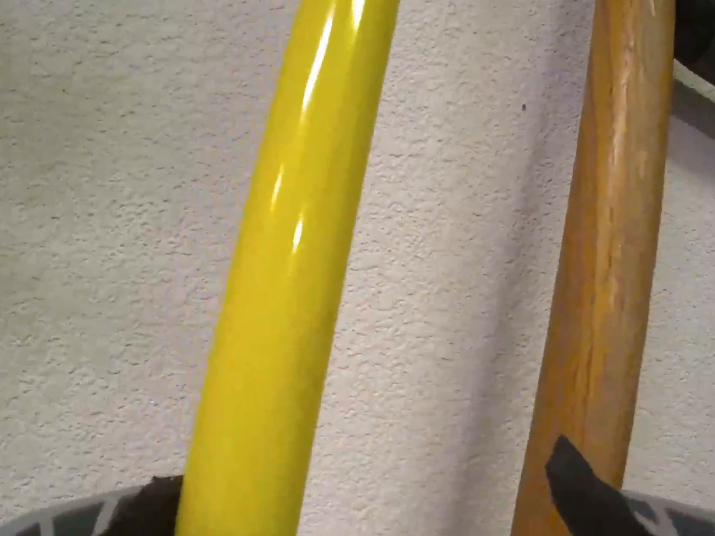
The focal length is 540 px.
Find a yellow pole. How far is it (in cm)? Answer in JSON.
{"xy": [298, 181], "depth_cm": 9.8}
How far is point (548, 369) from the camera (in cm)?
19.1
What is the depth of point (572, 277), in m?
0.190
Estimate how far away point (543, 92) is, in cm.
25.9
